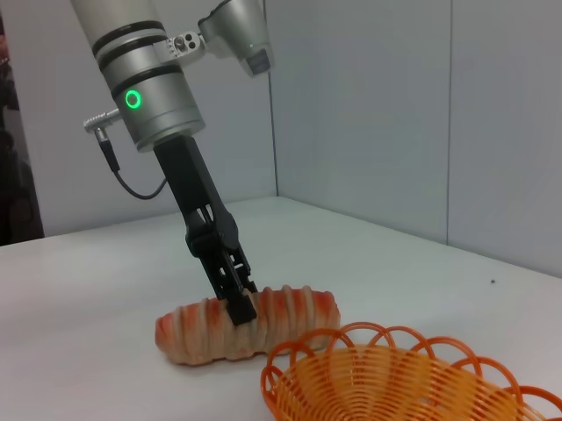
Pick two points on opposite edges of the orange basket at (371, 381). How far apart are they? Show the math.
Actual span: about 13.5 cm
Edges: (262, 371), (509, 371)
Span in the image = 509 - 262 = 247 px
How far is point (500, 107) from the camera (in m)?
0.556
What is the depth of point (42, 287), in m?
0.594
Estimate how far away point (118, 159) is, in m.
0.848
